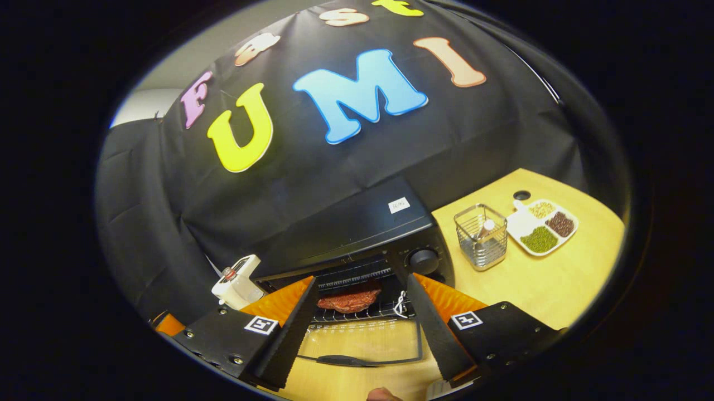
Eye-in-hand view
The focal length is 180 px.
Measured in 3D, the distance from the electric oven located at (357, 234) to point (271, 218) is nineteen inches.
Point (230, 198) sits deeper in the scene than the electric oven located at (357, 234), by thirteen inches.
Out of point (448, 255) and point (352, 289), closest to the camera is point (448, 255).
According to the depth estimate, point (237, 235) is twenty-six inches from the camera.
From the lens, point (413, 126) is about seventeen inches away.
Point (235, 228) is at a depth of twenty-five inches.
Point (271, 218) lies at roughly twenty-three inches from the camera.
